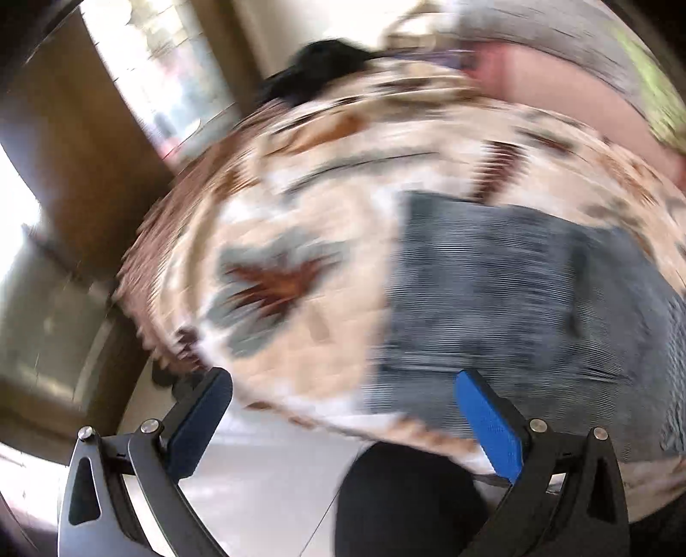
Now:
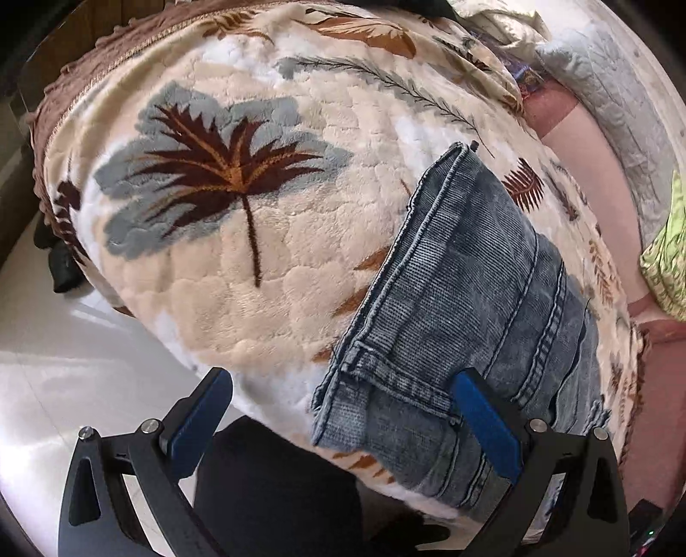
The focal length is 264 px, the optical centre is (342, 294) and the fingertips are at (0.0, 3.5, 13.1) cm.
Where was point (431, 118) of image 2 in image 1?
[401, 171]
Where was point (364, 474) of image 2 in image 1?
[448, 451]
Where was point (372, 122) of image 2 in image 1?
[358, 208]
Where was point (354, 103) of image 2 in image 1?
[342, 200]
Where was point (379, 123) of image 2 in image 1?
[363, 205]
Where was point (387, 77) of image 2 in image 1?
[353, 161]
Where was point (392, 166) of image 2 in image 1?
[382, 232]
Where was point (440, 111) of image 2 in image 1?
[404, 158]
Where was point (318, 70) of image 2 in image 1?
[307, 188]
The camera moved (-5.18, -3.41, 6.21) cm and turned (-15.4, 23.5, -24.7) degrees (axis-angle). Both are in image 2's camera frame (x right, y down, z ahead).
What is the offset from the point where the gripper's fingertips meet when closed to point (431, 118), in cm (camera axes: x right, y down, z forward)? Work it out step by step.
Same point in image 1: (401, 171)
Lens distortion: too large to triangulate
Estimated depth ≈ 19.1 cm
Right of the camera ≈ 8.1 cm
Down from the camera ≈ -16.0 cm
From the fingertips = (right, down, depth) - fingertips = (8.1, -16.0, 19.1) - (0.0, 3.5, 13.1) = (8.1, -19.5, 6.0) cm
Between the fingers? no
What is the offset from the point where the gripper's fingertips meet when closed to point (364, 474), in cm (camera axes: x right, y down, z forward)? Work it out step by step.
Same point in image 1: (448, 451)
Lens distortion: large, but it mostly cancels out here
Corrected for the turn = (448, 451) rotated by (15.4, -23.5, 24.7) degrees = (282, 368)
Shift in y = 368 - 474 = -106 px
Pixels from centre = 368 - 294 = 74 px
Depth = (focal length · move down - pixels from centre · move ahead) / shift = (264 · (-3.41) - 74 · 6.21) / (-106) = (-900.24 - 459.54) / (-106) = -1359.78 / (-106) = 12.8 cm
Right of the camera ≈ 1.3 cm
Down from the camera ≈ 10.5 cm
From the fingertips = (right, down, depth) - fingertips = (1.3, 10.5, 12.8) - (0.0, 3.5, 13.1) = (1.3, 7.0, -0.3) cm
Between the fingers? no
